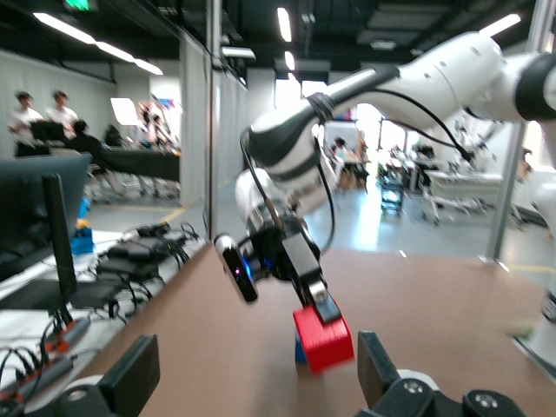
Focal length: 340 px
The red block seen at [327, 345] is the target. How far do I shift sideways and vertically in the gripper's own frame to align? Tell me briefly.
Shift 67 millimetres to the right and 124 millimetres down.

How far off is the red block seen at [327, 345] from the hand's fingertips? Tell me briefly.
280 millimetres, roughly.

